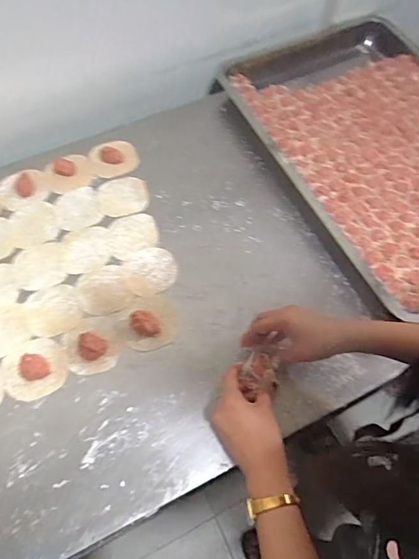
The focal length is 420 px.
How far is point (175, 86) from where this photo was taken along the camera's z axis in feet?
2.794

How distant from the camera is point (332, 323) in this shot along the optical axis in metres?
0.499

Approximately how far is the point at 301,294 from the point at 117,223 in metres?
0.312

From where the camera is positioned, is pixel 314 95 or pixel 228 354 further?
pixel 314 95

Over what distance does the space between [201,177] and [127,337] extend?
0.301 m

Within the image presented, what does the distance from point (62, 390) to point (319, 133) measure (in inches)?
22.26

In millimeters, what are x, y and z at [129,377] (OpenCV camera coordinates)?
(-105, 130, 562)

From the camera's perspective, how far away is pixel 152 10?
0.635 m

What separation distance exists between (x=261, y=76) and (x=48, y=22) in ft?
1.265

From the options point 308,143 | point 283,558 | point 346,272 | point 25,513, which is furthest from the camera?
point 308,143

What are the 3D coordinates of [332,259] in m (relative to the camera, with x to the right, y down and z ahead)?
(0.187, -0.030, 0.637)

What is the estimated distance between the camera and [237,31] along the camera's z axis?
75.7 cm

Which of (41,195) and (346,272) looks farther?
(41,195)

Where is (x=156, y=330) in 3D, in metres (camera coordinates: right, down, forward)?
(-0.073, 0.070, 0.584)

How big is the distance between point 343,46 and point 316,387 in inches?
26.35

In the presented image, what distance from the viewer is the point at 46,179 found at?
0.716m

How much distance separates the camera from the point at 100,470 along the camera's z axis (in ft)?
1.683

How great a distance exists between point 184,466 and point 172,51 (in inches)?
27.03

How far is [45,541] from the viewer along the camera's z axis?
18.87 inches

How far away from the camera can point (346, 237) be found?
2.005ft

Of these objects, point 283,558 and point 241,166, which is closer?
point 283,558

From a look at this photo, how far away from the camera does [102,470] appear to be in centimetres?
51.2

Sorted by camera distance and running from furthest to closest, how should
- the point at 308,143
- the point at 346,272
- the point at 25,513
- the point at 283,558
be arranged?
the point at 308,143 > the point at 346,272 > the point at 25,513 > the point at 283,558
